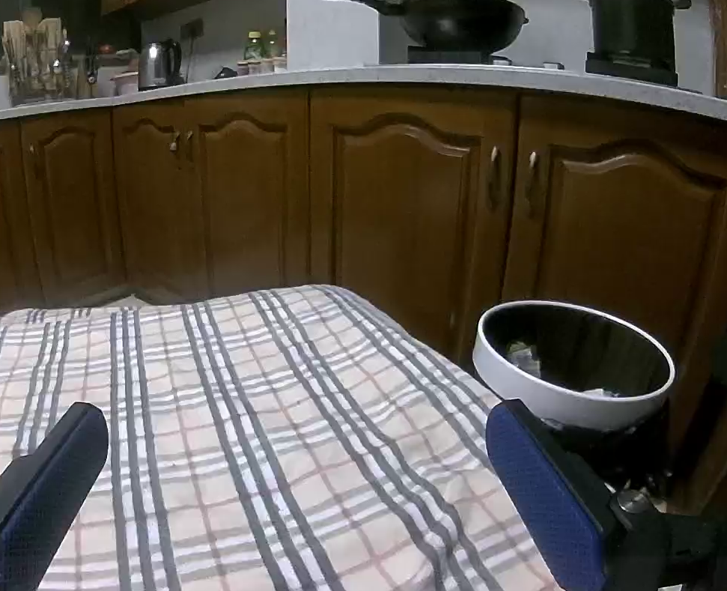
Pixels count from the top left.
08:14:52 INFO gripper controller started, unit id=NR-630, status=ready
<question>Compare the plaid-covered table at [216, 434] with the wok at [455, 19]: which one is closer to the camera?</question>
<answer>the plaid-covered table</answer>
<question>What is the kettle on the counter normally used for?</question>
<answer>It is used for boiling water.</answer>
<question>Given 1500 millimeters, is pixel [425, 213] nearer the camera than that? True or false?</question>
<answer>true</answer>
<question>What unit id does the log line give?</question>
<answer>NR-630</answer>
<question>I want to know how far the white counter at [515, 79] is from the camera.</question>
<answer>696 millimeters</answer>
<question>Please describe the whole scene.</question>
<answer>This is a kitchen with a row of cabinets under a long countertop that holds cookware, a kettle and other kitchen items. In front is a surface covered with a checked cloth, with a round bin beside it. Two gripper fingers reach in from the lower left and lower right.</answer>
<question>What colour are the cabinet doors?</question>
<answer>Brown</answer>
<question>Taking 500 millimeters as the threshold, is the pot at [631, 26] beyond it from the camera? True or false?</question>
<answer>true</answer>
